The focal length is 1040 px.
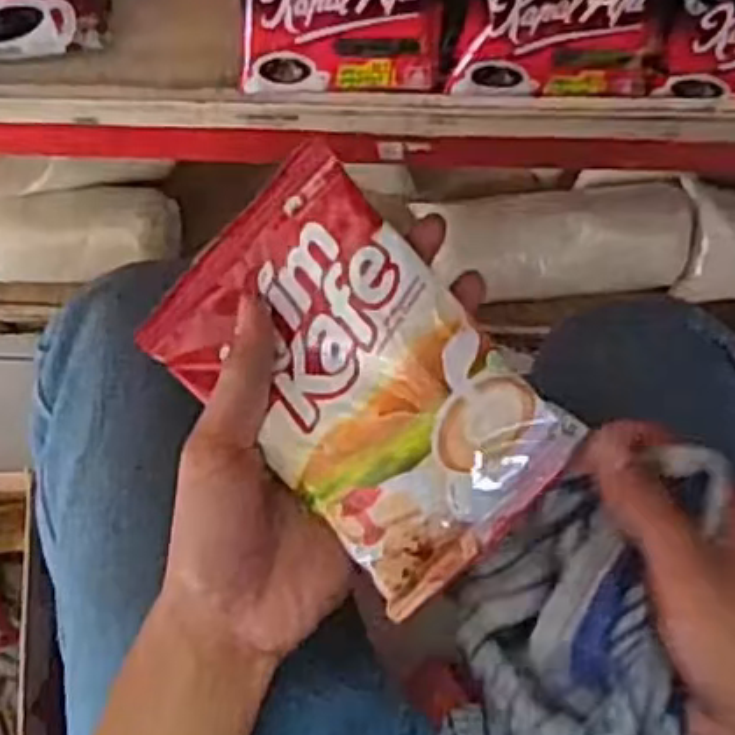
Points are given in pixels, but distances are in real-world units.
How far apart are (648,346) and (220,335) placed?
242 millimetres

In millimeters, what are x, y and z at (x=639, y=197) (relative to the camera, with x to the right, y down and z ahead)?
(220, -137, 866)

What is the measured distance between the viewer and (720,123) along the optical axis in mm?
488

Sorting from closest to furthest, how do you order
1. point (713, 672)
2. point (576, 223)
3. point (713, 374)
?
point (713, 672)
point (713, 374)
point (576, 223)

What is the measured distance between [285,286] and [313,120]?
0.129 m

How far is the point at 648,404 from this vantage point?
1.785 ft

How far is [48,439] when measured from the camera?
0.494 meters

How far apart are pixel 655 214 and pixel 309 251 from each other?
1.759 feet

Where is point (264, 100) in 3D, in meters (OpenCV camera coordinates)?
(-0.048, -0.121, 0.480)

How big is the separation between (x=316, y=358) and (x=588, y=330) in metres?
0.201

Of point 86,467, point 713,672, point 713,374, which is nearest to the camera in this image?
point 713,672

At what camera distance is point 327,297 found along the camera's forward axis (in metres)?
0.400

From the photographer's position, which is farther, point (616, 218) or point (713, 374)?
point (616, 218)

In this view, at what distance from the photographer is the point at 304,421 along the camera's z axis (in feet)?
1.310

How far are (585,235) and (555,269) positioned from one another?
36 millimetres

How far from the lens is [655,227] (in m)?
0.867

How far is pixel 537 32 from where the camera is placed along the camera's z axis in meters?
0.459

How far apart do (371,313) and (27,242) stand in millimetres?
551

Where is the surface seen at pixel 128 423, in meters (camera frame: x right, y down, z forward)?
(-0.109, 0.026, 0.471)

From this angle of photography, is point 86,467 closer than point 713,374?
Yes

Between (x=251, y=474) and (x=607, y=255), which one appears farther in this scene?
(x=607, y=255)

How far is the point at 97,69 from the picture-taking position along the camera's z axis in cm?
49.9

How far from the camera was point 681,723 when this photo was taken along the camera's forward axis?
0.407m
